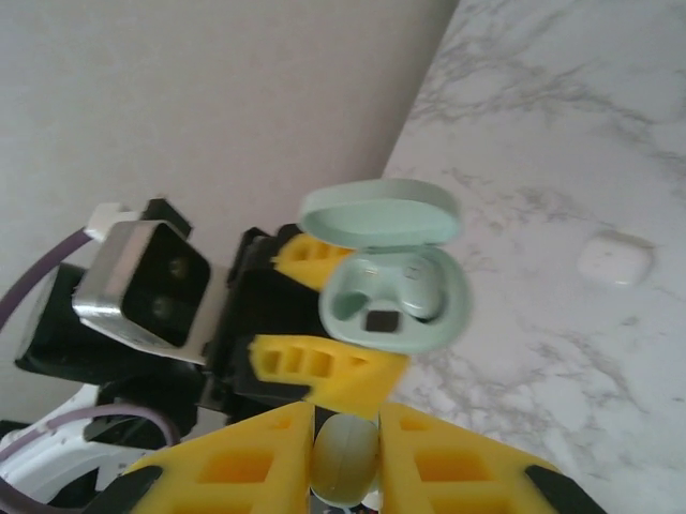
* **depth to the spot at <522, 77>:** 22.2 inches
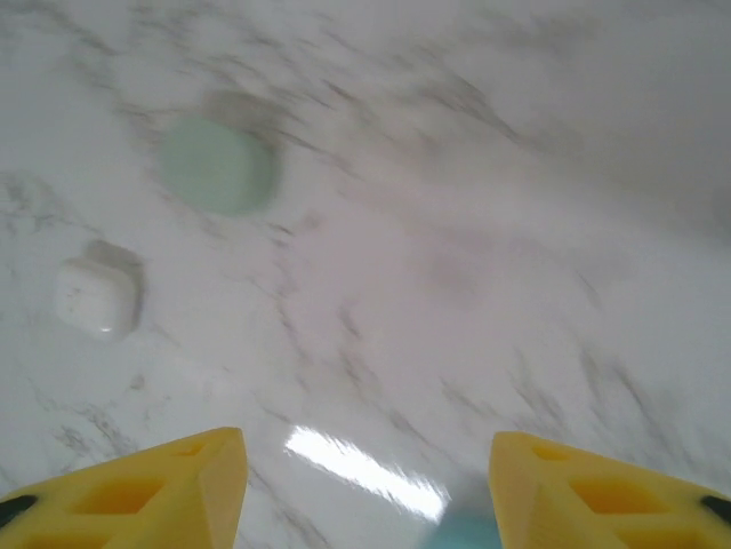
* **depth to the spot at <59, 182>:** 11.7 inches
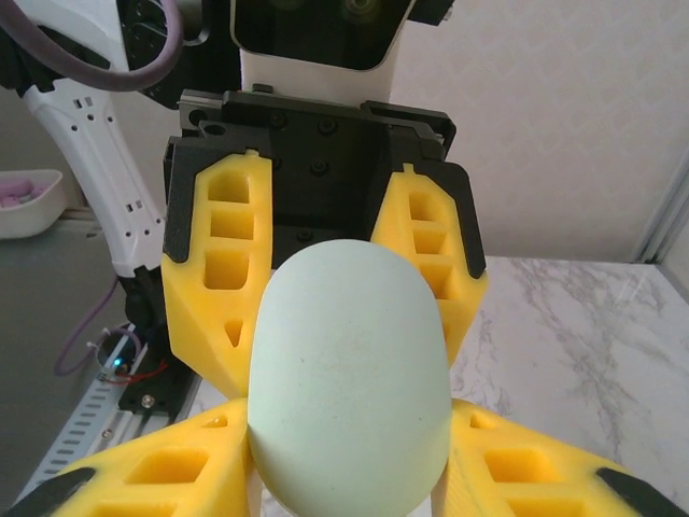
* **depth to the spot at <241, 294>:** 3.8 inches
